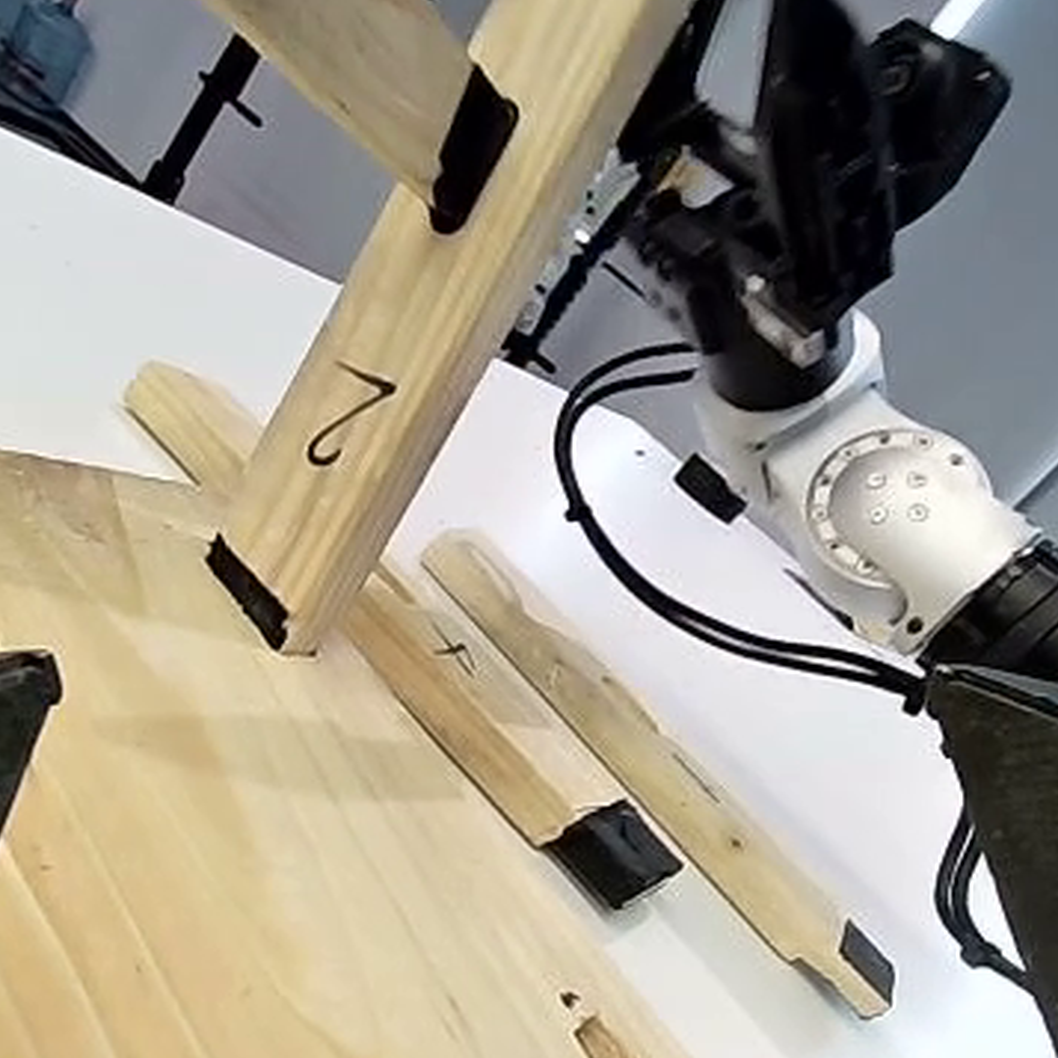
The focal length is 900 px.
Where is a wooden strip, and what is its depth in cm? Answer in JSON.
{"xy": [783, 902], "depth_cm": 31.3}
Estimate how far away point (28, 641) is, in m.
0.170
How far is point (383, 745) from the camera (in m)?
0.221
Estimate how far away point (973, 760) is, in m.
0.089
